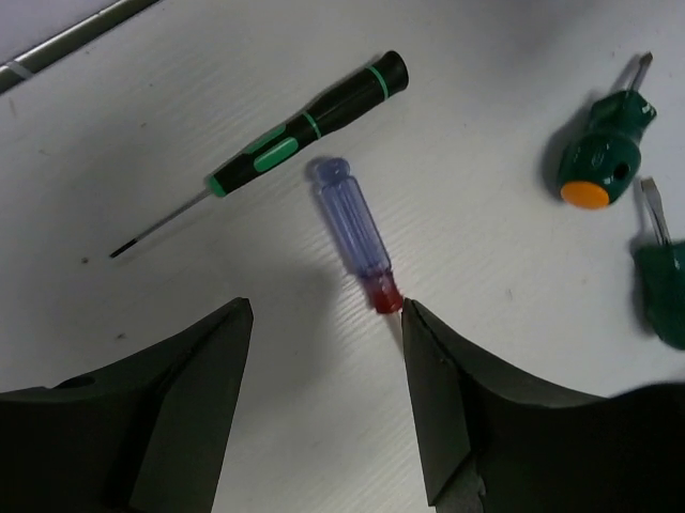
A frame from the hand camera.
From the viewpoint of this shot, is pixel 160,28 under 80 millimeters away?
Nope.
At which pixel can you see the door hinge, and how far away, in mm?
I don't see a door hinge.
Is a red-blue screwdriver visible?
Yep.
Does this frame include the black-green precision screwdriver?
Yep.
